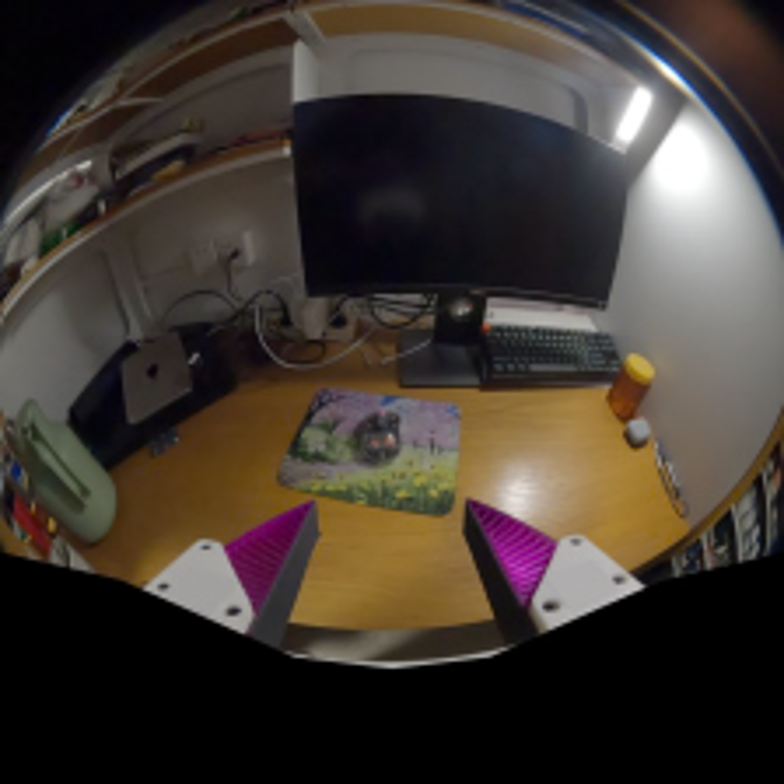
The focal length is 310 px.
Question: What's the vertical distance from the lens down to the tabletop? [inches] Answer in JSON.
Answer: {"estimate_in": 15.7}

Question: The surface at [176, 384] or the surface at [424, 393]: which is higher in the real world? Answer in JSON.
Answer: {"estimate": "surface at [176, 384]"}

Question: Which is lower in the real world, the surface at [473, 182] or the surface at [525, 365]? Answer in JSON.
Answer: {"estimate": "surface at [525, 365]"}

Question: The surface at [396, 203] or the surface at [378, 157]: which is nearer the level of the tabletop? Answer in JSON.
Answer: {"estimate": "surface at [396, 203]"}

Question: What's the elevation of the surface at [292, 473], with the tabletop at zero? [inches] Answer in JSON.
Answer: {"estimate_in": 0.0}

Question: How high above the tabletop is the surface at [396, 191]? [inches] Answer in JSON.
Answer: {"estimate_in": 13.5}

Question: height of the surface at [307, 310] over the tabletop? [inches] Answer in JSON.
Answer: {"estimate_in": 4.0}

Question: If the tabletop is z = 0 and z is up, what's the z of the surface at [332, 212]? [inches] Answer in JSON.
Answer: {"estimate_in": 12.4}

